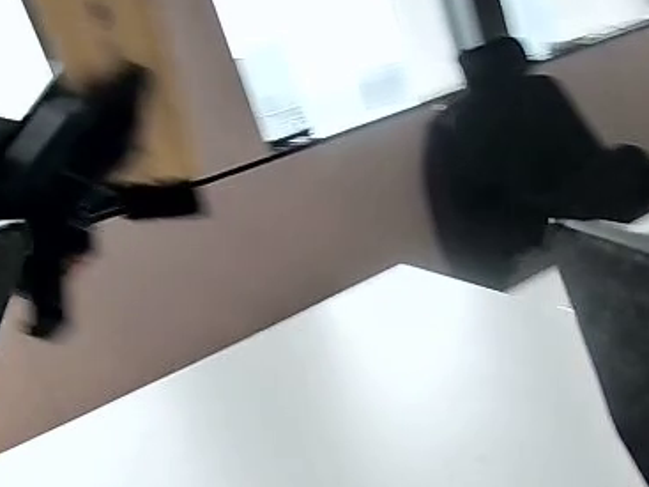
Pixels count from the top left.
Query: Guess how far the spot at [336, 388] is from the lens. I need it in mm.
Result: 695
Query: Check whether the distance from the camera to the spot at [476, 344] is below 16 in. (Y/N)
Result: N
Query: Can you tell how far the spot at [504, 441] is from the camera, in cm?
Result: 53
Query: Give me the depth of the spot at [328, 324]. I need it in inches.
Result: 34
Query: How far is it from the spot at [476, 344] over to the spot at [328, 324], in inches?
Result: 10
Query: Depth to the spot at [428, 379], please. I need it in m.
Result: 0.65
